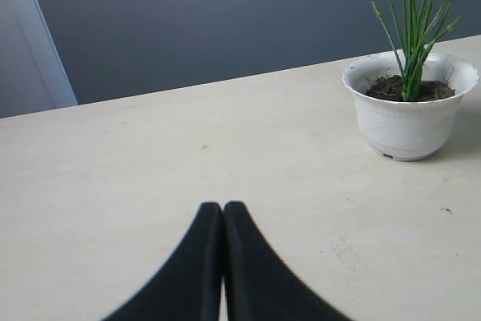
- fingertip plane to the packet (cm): Packet not visible.
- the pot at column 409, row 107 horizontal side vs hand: right
